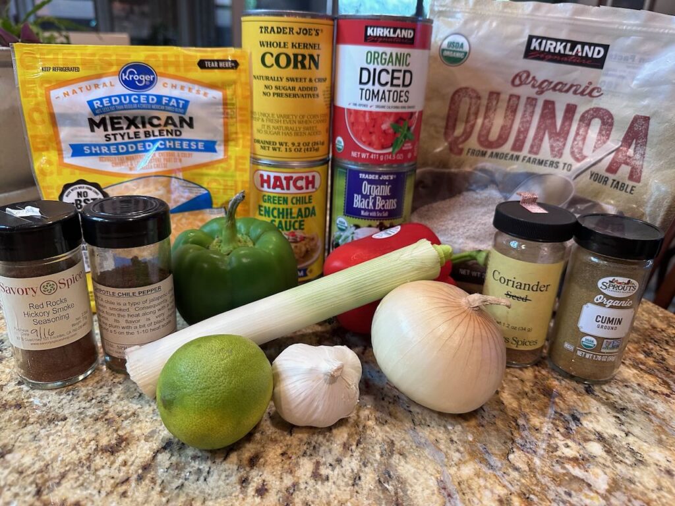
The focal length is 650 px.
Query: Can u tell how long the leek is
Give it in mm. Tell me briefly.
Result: Roughly 230 millimetres at its longest.
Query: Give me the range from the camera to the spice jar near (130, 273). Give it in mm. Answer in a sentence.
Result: I'd estimate 408 millimetres.
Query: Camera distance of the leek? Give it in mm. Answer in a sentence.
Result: The leek sits about 432 millimetres away.
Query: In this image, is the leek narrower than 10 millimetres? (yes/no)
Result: No.
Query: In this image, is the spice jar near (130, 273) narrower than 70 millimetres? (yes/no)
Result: Yes.
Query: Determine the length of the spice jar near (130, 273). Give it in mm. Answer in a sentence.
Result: I'd say 109 millimetres.
